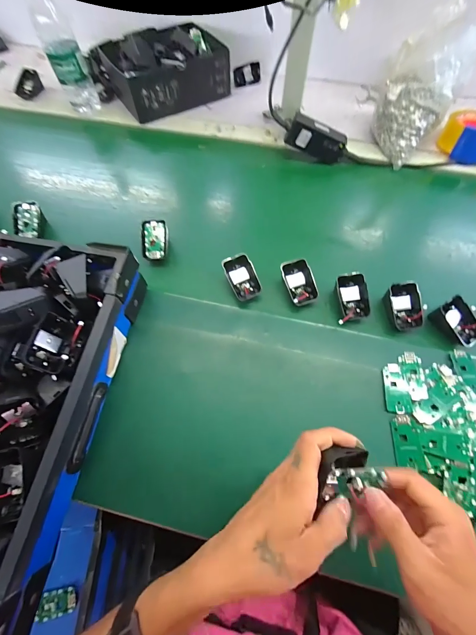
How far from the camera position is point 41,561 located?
1.034 feet

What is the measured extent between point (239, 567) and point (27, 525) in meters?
0.220

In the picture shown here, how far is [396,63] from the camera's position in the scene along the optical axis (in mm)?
599

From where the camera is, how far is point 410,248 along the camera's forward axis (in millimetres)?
660

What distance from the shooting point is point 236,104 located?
71.4cm

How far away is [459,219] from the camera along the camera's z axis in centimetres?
67.6

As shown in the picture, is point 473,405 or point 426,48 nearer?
point 473,405

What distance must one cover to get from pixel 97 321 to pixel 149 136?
0.498m

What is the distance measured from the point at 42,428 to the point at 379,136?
76.1cm

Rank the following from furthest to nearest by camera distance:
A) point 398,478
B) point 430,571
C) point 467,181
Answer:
point 467,181 → point 398,478 → point 430,571

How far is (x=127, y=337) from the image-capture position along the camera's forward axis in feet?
1.421

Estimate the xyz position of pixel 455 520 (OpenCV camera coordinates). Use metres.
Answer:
(0.170, 0.159, 0.231)

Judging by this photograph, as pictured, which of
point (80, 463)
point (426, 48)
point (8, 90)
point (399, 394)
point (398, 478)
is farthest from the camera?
point (8, 90)

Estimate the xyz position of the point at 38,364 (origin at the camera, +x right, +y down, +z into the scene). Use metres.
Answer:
(-0.231, 0.055, 0.341)

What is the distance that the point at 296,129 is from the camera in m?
0.562

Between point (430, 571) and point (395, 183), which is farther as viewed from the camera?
point (395, 183)

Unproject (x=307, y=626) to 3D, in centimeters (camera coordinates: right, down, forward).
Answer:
(8.8, 39.2, 37.3)

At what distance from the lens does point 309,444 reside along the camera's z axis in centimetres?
23.9

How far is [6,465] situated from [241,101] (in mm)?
835

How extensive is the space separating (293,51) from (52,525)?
0.763m

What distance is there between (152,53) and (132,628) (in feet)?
3.112

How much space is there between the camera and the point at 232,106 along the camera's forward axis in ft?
2.328

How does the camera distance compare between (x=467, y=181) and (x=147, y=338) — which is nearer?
(x=147, y=338)
